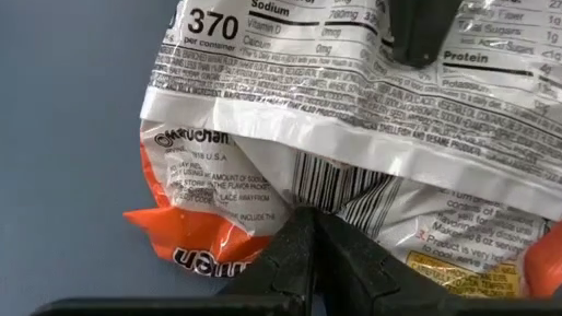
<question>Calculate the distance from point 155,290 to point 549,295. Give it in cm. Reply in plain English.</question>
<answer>Taking depth into account, point 155,290 and point 549,295 are 11.3 cm apart.</answer>
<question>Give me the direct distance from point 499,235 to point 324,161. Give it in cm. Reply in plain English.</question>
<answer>The 3D distance between point 499,235 and point 324,161 comes to 4.8 cm.</answer>
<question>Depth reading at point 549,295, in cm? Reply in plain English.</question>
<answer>The camera depth at point 549,295 is 9.8 cm.</answer>
